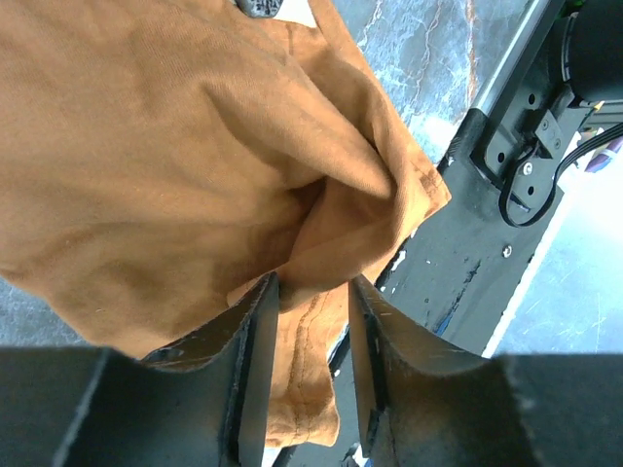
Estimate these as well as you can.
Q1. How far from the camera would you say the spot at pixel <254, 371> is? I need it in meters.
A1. 0.09 m

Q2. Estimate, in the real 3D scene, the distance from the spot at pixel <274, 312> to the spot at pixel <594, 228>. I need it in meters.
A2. 0.31 m

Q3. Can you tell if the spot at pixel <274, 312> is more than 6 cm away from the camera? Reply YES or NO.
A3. YES

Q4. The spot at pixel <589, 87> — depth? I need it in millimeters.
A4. 219 mm

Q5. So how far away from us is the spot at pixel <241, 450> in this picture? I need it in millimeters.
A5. 73 mm

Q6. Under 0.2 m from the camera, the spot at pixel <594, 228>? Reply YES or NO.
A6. NO

